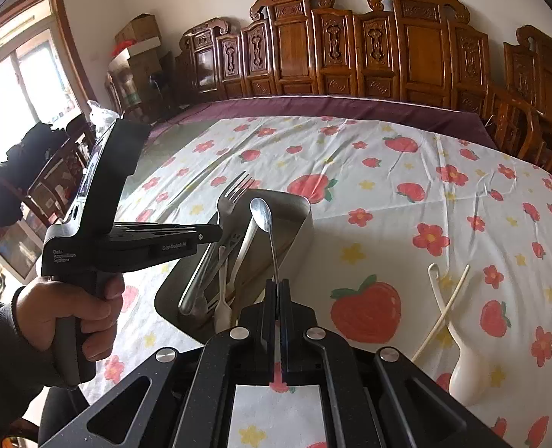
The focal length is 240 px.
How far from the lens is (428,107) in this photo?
0.810m

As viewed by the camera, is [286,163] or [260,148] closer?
[286,163]

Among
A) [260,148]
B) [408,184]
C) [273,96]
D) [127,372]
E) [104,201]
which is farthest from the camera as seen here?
[273,96]

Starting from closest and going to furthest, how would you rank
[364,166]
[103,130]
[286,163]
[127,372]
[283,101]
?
[127,372] → [364,166] → [286,163] → [283,101] → [103,130]

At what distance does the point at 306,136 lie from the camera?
52.8 cm

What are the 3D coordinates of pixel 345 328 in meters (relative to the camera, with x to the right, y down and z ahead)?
(0.073, 0.109, 0.221)

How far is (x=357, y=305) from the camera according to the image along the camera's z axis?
23.6cm

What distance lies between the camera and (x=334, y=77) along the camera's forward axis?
103.4 centimetres

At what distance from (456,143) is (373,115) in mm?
470

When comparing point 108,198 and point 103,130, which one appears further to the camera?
point 103,130

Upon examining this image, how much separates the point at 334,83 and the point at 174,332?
1.266 m

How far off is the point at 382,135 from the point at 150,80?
1712mm

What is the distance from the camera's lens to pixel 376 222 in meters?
0.310

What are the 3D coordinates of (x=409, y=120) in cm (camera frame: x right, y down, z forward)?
(51.8, -40.3, 74.1)

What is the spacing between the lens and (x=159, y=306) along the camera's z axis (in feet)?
0.748

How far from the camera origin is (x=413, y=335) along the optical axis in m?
0.194

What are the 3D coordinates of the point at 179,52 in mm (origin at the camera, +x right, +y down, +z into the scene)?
(-772, -1383, 1400)

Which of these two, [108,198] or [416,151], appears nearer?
[108,198]

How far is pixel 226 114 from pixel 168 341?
46.55 inches

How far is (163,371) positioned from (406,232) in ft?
1.030

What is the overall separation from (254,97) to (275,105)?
0.985 feet

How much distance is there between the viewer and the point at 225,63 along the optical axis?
50.75 inches

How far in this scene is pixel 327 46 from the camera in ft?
3.098
